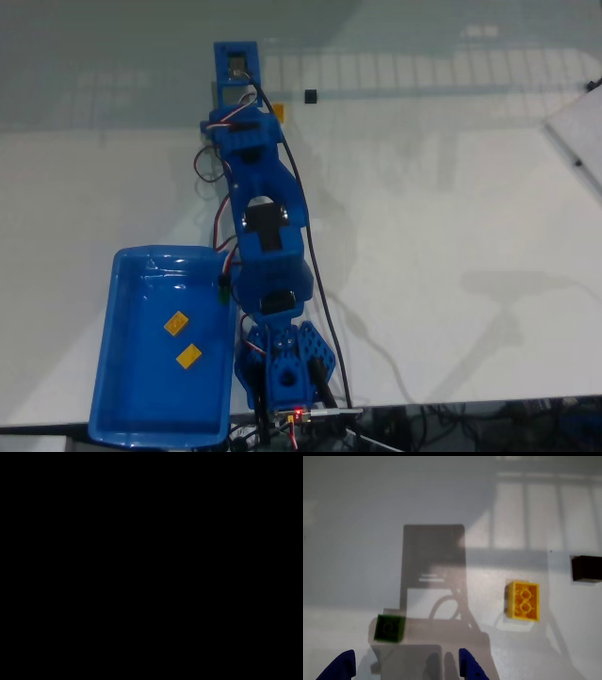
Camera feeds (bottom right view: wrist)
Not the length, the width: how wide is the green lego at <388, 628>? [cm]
1.9 cm.

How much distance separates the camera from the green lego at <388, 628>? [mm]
115 mm.

